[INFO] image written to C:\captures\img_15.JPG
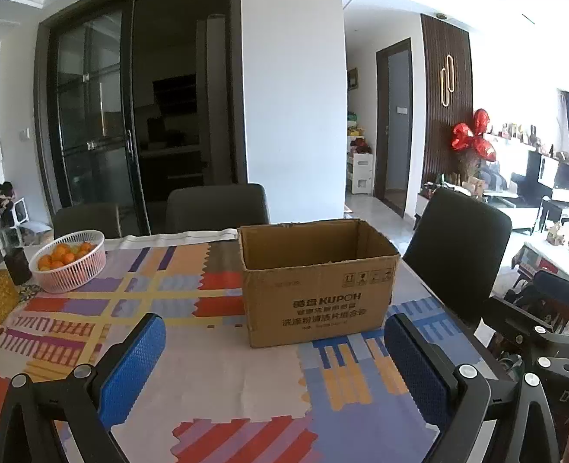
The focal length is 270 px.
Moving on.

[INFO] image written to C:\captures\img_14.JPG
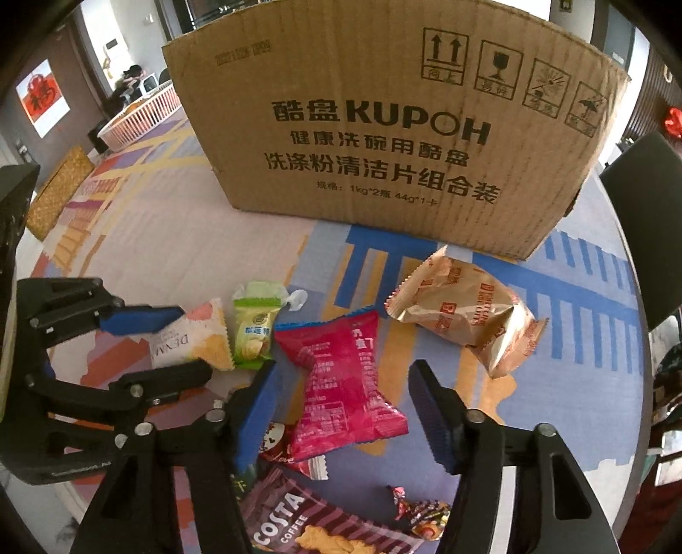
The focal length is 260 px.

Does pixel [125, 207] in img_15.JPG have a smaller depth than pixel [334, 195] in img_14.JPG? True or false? false
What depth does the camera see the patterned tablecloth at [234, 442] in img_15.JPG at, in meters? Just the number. 0.24
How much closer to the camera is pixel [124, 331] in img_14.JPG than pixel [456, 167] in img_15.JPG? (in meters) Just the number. 2.27
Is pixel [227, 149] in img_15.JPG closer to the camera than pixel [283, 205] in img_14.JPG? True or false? false
